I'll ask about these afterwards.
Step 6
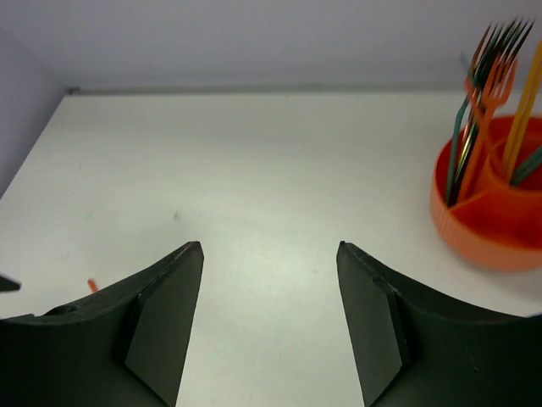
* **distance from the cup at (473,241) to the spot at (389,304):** 29.0 centimetres
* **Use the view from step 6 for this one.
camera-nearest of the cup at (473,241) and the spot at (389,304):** the spot at (389,304)
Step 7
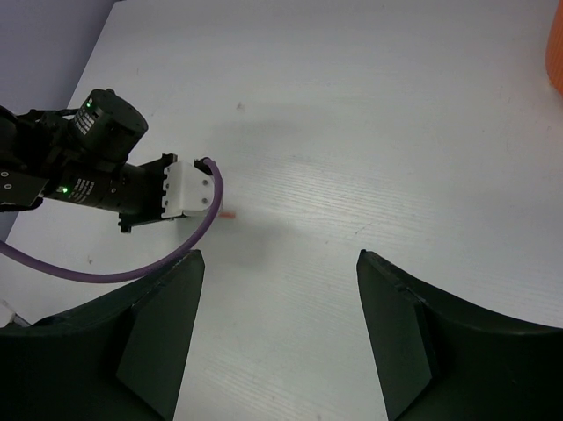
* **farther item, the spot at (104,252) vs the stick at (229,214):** the spot at (104,252)
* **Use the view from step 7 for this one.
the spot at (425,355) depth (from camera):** 7.7 centimetres
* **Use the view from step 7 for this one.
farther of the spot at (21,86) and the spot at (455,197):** the spot at (21,86)
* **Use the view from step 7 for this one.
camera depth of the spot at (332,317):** 37.2 centimetres
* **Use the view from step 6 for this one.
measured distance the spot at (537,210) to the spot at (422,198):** 14.0 centimetres
